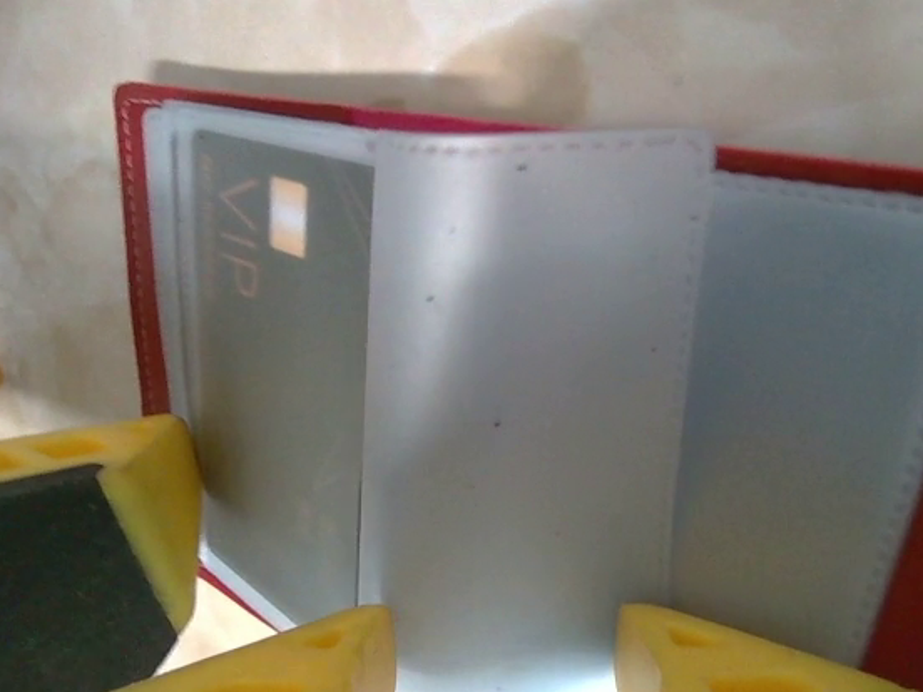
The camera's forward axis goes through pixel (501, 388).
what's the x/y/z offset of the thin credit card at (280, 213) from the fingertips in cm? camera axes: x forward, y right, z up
(1.6, -3.8, 6.5)

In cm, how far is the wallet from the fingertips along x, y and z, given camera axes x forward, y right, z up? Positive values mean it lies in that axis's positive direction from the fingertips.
(-0.6, 0.1, 3.6)

